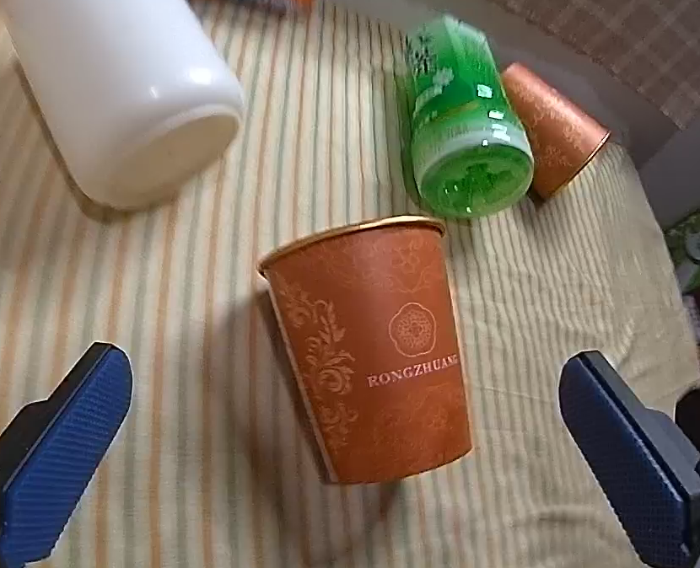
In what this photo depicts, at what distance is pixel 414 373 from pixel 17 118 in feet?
0.62

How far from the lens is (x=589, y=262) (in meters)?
0.36

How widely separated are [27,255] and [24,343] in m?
0.03

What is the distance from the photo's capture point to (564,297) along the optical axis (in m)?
0.33

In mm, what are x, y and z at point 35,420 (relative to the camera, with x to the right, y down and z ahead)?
(-55, 26, 78)

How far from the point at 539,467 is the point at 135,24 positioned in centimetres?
27.8

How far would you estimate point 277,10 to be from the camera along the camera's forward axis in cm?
29.6

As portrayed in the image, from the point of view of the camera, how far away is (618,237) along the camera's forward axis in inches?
15.92

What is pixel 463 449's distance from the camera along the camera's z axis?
6.85 inches

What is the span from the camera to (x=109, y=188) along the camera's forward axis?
0.17 m

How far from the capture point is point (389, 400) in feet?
0.53

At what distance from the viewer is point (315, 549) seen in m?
0.18

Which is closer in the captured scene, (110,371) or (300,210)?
(110,371)

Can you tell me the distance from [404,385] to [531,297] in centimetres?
17.7

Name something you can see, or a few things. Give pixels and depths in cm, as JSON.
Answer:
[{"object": "orange cup", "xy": [370, 347], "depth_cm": 16.1}]

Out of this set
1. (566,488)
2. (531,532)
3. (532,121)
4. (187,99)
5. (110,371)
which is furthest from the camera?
(532,121)

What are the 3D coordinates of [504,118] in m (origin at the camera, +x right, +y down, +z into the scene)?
(0.081, -0.085, 0.253)

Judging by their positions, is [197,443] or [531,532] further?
[531,532]
